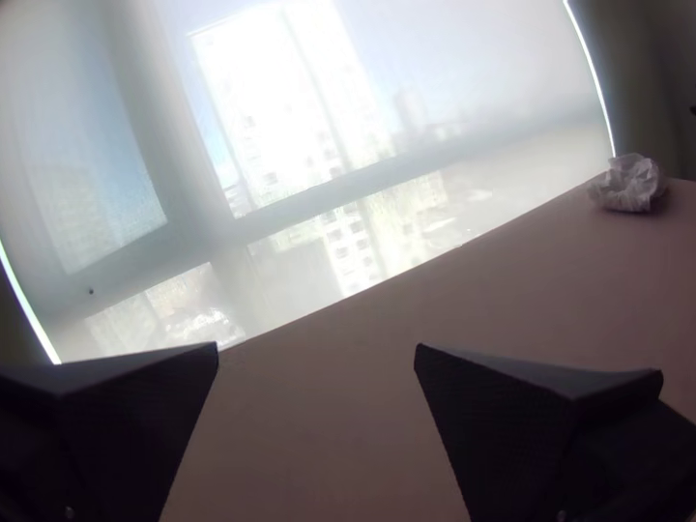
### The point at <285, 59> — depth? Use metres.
0.579 m.

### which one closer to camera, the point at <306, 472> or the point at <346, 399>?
The point at <306, 472>.

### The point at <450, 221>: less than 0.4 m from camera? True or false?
False.

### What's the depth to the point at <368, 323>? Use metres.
0.477 m.

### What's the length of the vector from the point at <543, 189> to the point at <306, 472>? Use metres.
0.913 m.

